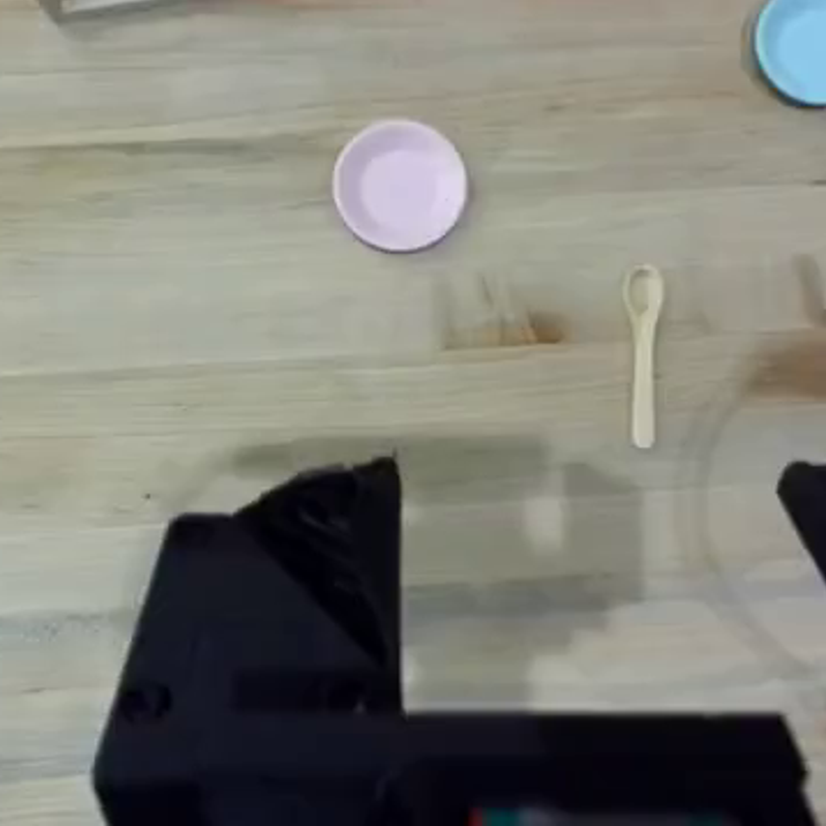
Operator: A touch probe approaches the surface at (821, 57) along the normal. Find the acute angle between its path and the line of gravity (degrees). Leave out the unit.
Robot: 4
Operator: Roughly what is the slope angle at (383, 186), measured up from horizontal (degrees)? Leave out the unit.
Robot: 3
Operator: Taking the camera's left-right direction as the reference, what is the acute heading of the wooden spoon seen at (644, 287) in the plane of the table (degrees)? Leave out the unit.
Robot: 89
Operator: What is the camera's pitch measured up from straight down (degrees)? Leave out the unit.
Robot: 6
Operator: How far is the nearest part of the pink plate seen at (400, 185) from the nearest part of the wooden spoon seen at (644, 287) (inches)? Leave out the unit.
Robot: 4.2
